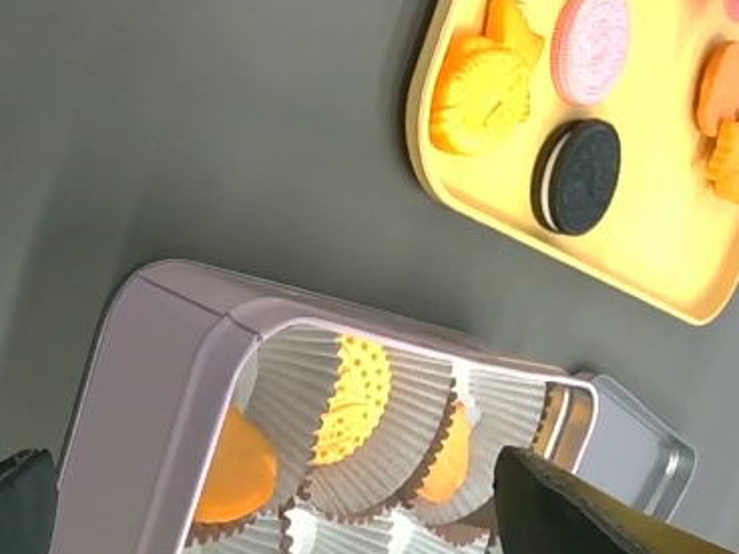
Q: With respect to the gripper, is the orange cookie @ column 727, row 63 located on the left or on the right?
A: right
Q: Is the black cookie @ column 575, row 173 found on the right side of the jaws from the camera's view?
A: yes
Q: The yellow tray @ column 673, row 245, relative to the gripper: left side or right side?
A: I'm going with right.
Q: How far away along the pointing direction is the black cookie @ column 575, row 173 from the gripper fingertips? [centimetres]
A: 17.9 cm along the approach axis.
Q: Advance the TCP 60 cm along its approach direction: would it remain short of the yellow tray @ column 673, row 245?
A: no
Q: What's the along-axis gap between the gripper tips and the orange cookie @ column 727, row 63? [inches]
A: Looks like 10.6 in.
